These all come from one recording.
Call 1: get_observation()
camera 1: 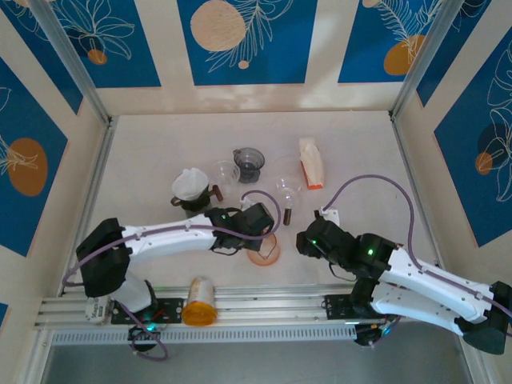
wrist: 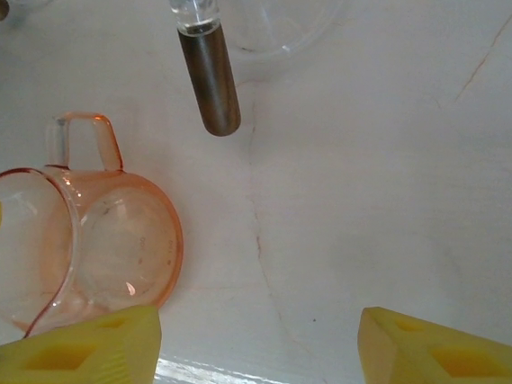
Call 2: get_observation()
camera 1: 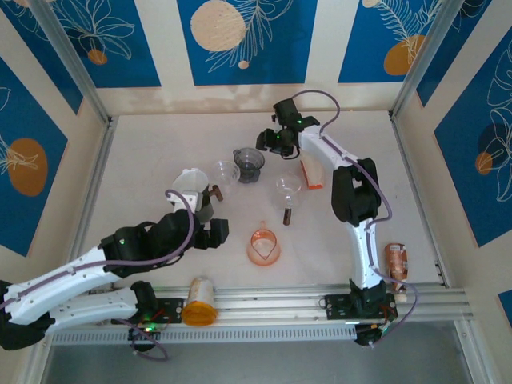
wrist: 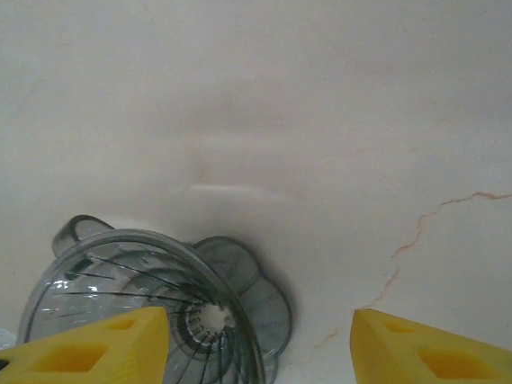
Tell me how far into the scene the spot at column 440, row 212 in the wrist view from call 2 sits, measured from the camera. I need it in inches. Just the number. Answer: 6
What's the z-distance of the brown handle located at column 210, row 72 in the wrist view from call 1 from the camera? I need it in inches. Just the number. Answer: 7
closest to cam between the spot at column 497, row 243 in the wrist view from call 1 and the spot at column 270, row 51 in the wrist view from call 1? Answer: spot at column 497, row 243 in the wrist view from call 1
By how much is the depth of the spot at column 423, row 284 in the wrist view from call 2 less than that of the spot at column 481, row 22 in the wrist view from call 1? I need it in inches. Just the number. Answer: 2
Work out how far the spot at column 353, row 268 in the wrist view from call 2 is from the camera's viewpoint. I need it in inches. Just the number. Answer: 7
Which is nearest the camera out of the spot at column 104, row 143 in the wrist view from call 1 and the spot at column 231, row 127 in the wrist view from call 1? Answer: spot at column 231, row 127 in the wrist view from call 1
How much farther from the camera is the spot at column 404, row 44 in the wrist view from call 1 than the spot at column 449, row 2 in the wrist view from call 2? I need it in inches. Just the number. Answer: 3
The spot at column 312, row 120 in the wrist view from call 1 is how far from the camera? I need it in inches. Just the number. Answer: 9
